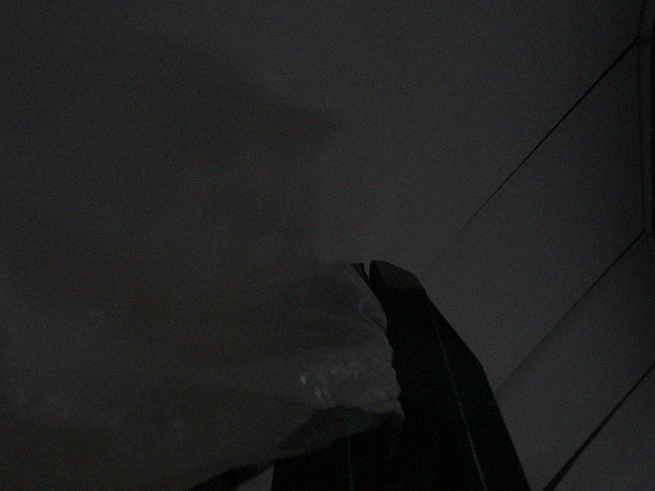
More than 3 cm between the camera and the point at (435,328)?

yes

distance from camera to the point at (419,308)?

7.4 cm

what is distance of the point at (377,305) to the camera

7.3 cm

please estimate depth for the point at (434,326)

7.0 cm

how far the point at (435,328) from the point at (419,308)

0.6 cm

